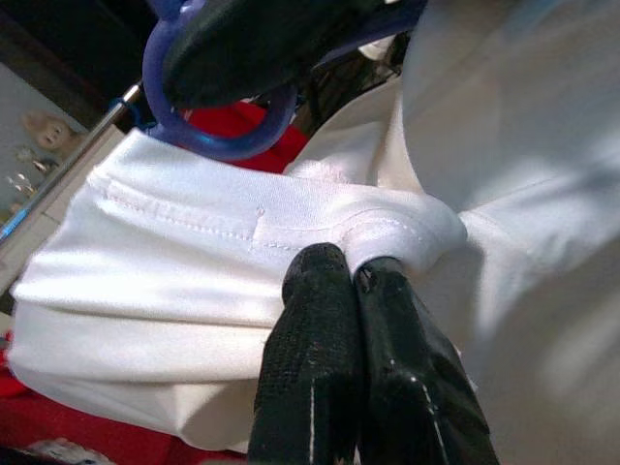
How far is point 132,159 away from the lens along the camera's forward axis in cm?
10.9

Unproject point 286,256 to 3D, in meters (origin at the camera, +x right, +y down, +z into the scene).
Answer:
(-0.007, 0.006, 0.106)

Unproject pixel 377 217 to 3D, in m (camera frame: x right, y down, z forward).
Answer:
(0.016, -0.004, 0.096)

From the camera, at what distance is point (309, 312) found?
66 mm

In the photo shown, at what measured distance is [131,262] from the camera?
0.11 m

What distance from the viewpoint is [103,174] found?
0.353 ft

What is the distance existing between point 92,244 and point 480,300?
0.374ft

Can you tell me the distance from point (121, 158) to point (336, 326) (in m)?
0.08

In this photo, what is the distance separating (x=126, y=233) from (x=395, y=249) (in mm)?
77

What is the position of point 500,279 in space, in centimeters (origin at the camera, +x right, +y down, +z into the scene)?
(5.5, 1.3, 11.4)

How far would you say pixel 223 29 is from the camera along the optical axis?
95 millimetres

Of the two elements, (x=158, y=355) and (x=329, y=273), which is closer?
(x=329, y=273)

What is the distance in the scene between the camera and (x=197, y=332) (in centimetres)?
10.8

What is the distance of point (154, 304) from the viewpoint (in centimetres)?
10.7

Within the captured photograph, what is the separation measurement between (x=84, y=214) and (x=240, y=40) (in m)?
0.06

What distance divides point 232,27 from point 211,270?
6.3 centimetres

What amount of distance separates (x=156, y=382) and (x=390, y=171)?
0.10 metres

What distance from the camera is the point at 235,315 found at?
104 millimetres

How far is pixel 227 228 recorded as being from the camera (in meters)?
0.11

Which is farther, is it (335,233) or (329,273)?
(335,233)
